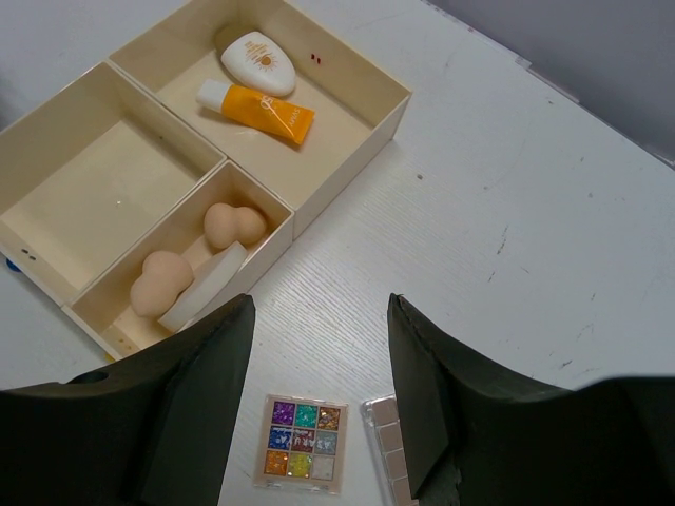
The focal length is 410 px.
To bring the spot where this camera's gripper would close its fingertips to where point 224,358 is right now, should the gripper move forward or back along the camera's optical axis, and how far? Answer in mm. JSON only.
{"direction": "back", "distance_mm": 39}

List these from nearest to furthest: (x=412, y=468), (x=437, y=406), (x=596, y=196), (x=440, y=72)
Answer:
(x=437, y=406), (x=412, y=468), (x=596, y=196), (x=440, y=72)

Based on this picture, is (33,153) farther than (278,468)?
Yes

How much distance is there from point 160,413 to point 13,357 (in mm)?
363

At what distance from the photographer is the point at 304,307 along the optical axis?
0.381m

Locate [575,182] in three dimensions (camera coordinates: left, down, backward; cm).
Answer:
(-26.7, -8.6, -46.1)

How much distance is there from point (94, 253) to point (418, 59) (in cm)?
41.2

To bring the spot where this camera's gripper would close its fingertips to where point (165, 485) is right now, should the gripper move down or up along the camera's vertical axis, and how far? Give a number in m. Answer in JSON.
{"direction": "down", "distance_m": 0.025}

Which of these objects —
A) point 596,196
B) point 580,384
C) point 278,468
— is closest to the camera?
point 278,468

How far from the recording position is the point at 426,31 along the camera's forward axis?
50.8cm

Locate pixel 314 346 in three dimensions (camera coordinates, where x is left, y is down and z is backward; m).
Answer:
(0.021, 0.078, -0.371)

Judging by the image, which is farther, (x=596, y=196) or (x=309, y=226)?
(x=596, y=196)

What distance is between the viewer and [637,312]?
418 millimetres

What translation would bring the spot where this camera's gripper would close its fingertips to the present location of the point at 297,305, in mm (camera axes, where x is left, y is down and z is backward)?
(30, 26, -232)

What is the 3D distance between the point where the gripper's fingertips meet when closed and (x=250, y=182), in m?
0.219

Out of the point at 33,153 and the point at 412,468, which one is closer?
the point at 412,468

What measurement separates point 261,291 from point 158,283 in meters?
0.096

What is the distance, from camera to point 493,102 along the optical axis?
1.588 ft

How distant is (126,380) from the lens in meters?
0.074

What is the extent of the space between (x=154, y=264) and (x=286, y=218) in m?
0.110

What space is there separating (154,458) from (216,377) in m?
0.035

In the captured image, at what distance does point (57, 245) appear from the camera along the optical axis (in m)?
0.371

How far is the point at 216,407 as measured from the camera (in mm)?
105

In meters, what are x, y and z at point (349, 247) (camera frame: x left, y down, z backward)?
(-0.011, -0.012, -0.406)

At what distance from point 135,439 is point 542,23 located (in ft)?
1.942

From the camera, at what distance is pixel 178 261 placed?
0.328m

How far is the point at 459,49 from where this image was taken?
0.504m
